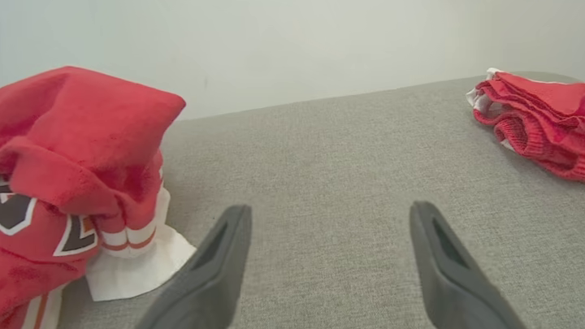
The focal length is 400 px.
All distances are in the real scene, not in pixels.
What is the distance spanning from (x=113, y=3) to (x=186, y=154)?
0.343m

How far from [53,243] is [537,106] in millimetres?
300

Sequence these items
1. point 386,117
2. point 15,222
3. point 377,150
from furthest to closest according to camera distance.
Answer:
point 386,117 > point 377,150 > point 15,222

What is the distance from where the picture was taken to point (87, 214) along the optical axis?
0.206m

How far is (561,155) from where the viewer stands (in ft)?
0.791

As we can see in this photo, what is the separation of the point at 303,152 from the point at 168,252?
147mm

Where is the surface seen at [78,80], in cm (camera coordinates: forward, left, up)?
(22.5, 11.0, 4.3)

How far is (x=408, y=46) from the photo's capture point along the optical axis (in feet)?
2.009

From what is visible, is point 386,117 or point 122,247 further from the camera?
point 386,117

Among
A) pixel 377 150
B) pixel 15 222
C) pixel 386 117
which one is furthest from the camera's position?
pixel 386 117

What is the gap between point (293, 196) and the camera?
0.287 m

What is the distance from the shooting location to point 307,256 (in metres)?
0.235

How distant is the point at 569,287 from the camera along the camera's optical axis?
182 millimetres

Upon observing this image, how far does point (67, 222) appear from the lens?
0.195 metres

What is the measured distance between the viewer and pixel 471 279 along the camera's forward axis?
0.076 meters

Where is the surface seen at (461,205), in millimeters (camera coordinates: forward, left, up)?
(248, -112, -26)

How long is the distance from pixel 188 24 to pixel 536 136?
51.2 centimetres

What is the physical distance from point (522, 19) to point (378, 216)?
1.694ft

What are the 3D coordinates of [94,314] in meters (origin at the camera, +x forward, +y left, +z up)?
(0.226, 0.109, -0.084)

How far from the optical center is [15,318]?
19.6 cm

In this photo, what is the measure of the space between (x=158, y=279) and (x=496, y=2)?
0.602 metres

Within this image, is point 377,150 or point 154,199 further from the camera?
point 377,150
